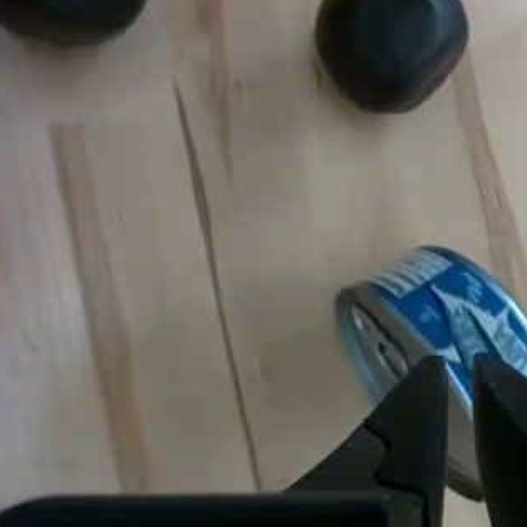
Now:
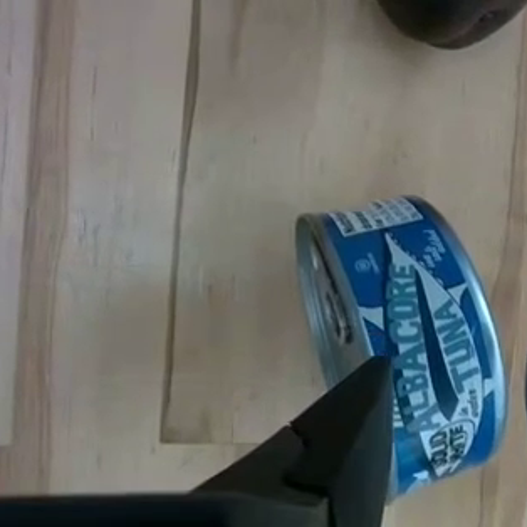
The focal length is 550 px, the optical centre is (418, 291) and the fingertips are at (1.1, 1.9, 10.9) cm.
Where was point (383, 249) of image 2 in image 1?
[435, 298]
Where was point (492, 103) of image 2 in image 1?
[446, 147]
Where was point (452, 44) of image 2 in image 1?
[410, 107]
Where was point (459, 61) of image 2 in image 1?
[413, 120]
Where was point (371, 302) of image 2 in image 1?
[443, 344]
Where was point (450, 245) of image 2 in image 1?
[484, 280]
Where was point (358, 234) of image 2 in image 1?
[410, 292]
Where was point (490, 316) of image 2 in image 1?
out of view
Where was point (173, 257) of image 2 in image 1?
[227, 352]
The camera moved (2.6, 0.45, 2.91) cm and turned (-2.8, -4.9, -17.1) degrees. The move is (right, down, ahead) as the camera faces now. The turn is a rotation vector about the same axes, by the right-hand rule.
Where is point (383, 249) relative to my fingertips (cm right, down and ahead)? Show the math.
In image 1: (435, 298)
Lens distortion: small
With the camera's turn undone = (435, 298) rotated by (2.8, 4.9, 17.1) degrees = (483, 283)
Shift in x = 483 - 383 = 100 px
Pixels from centre = 483 - 418 = 65 px
Depth = (focal length * move right - pixels from centre * move ahead) / shift = (550 * 2.6 - 65 * 2.91) / 100 = (1430 - 189.15) / 100 = 1240.85 / 100 = 12.4 cm
Right of the camera = (x - centre x) * depth / focal length = (383 - 418) * 12.4 / 550 = -0.8 cm
Down from the camera = (y - centre y) * depth / focal length = (249 - 291) * 12.4 / 550 = -0.9 cm
From the fingertips = (right, down, depth) - fingertips = (-0.8, -0.9, 12.4) - (1.1, 1.9, 10.9) = (-1.9, -2.8, 1.5) cm
Would closing now pinch that exact spot? no
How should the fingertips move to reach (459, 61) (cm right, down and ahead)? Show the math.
In image 1: (413, 120)
Lens distortion: small
With the camera's turn undone = (413, 120) rotated by (2.8, 4.9, 17.1) degrees = (516, 102)
Shift in x = 516 - 459 = 57 px
Pixels from centre = 516 - 418 = 98 px
Depth = (focal length * move right - pixels from centre * move ahead) / shift = (550 * 2.6 - 98 * 2.91) / 57 = (1430 - 285.18) / 57 = 1144.82 / 57 = 20.1 cm
Right of the camera = (x - centre x) * depth / focal length = (459 - 418) * 20.1 / 550 = 1.5 cm
Down from the camera = (y - centre y) * depth / focal length = (61 - 291) * 20.1 / 550 = -8.4 cm
From the fingertips = (right, down, depth) - fingertips = (1.5, -8.4, 20.1) - (1.1, 1.9, 10.9) = (0.4, -10.3, 9.2) cm
Would closing now pinch that exact spot? no
